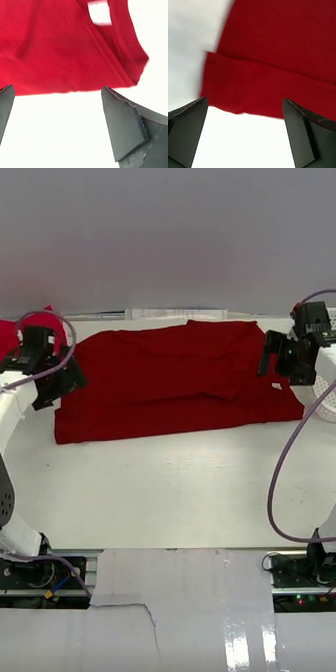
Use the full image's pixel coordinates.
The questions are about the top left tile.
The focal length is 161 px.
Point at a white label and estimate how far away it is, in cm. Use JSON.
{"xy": [99, 13], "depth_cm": 22.0}
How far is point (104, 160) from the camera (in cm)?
30.9
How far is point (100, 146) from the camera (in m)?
0.299
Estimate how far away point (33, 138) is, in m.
0.328
